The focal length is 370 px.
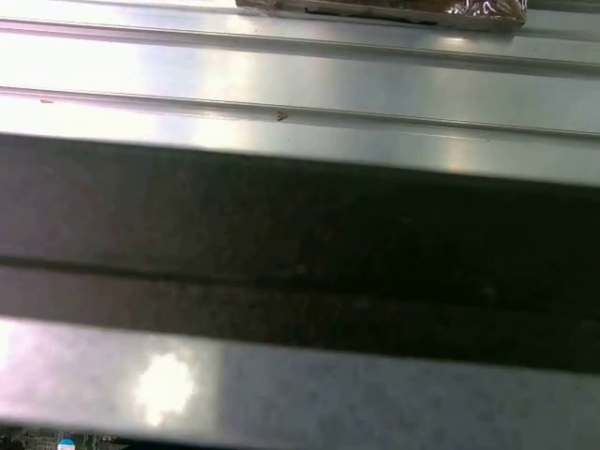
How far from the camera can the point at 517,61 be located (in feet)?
0.67

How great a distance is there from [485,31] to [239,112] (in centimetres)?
14.5

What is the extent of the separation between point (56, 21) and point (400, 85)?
7.86 inches

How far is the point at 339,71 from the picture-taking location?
0.21 m

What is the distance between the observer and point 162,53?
20.9 centimetres

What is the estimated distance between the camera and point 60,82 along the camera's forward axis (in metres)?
0.21

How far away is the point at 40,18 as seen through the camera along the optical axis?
0.21 m

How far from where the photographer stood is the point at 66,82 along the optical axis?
208 mm

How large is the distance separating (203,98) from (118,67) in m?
0.05

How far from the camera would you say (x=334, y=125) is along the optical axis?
0.21 metres

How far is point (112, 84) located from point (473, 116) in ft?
0.67

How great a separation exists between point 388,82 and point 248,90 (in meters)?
0.08

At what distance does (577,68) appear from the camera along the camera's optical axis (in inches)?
8.06

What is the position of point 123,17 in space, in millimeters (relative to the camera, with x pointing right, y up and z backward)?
(-100, 122, -211)

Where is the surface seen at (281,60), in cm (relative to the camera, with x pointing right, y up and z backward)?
(-0.9, 9.5, -20.8)

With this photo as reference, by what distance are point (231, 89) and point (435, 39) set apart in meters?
0.12

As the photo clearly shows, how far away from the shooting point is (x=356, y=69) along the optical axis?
0.21 meters

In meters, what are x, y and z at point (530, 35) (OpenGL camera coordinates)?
(0.131, 0.109, -0.207)
